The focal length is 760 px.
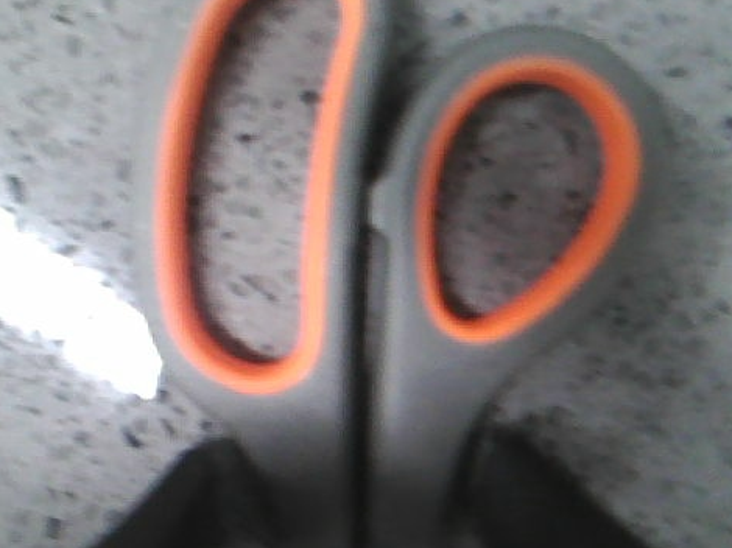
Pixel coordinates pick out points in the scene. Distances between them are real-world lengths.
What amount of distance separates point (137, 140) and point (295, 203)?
0.026 meters

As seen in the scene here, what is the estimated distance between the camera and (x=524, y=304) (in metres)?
0.116

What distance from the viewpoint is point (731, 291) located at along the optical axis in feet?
0.422

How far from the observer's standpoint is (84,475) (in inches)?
4.81

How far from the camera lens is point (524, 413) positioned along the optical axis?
0.127 m

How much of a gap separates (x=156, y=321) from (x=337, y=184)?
0.034 meters

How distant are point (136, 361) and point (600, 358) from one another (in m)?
0.076

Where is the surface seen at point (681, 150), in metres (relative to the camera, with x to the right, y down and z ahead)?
(0.051, -0.020, 0.126)

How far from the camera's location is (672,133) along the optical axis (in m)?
0.126

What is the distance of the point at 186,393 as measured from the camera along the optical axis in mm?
114

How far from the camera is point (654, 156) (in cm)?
11.5

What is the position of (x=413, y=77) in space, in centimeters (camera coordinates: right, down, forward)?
(0.7, -3.1, 12.0)

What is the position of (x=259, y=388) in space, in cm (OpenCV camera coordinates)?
(-1.6, 1.7, 11.3)

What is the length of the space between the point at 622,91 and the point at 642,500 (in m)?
0.068

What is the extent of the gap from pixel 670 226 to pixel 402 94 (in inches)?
1.94

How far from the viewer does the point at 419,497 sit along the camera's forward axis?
117 millimetres

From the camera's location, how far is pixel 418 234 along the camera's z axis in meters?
0.113

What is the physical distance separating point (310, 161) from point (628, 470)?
0.074 m
